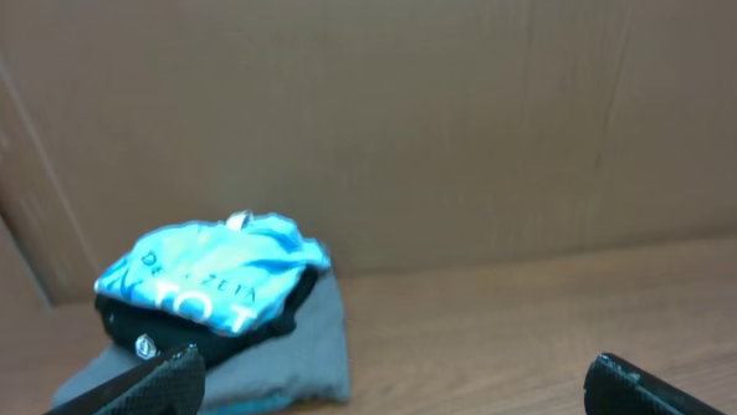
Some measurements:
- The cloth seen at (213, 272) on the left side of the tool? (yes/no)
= Yes
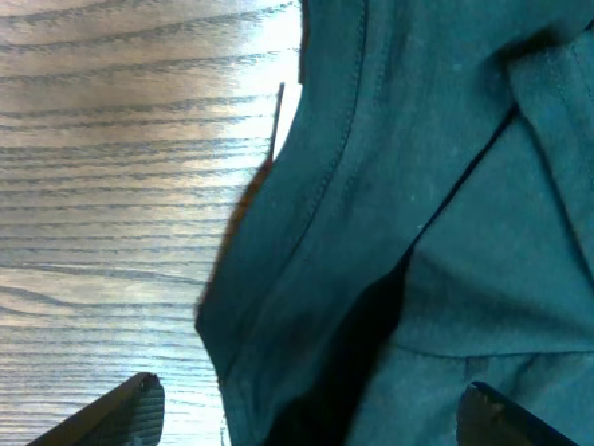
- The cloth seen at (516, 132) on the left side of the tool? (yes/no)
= No
